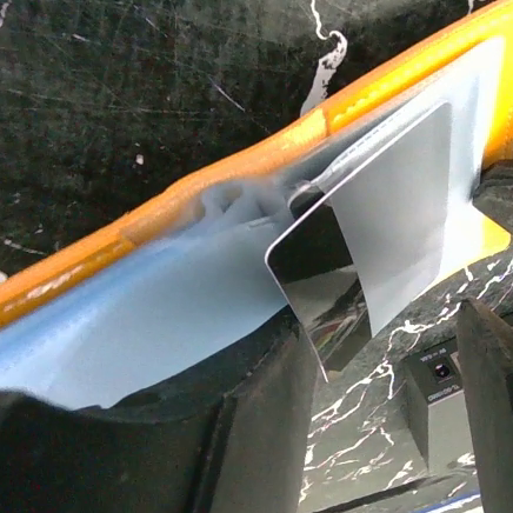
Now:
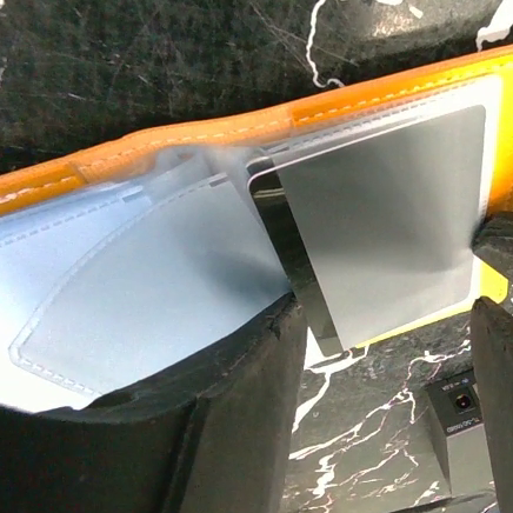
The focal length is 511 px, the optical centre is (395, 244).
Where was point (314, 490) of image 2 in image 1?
hidden
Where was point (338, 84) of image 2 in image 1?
[339, 37]
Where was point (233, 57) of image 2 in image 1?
[241, 3]
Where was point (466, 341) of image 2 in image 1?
[445, 313]
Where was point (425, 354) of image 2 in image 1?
[405, 324]
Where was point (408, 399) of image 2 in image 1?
[388, 372]
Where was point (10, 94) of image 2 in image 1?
[12, 33]
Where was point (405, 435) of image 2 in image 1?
[382, 412]
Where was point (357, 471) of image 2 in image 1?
[334, 451]
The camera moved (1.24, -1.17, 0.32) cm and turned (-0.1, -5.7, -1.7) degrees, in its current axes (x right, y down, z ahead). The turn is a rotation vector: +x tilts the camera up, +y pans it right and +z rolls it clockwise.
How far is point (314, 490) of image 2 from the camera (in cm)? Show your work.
Match in image 1: hidden, so can't triangulate
Depth ≈ 28.1 cm
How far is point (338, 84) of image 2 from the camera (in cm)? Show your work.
Match in image 1: (339, 37)
Lens distortion: small
Without the rotation = (339, 37) rotated by (0.1, 5.7, 1.7) degrees = (396, 36)
Shift in x = 396 - 338 = 58 px
Pixels from centre = 396 - 395 = 1 px
Depth = (focal length × move right - pixels from centre × move ahead) / shift = (511 × 1.24 - 1 × 0.32) / 58 = (633.64 - 0.32) / 58 = 633.32 / 58 = 10.9 cm
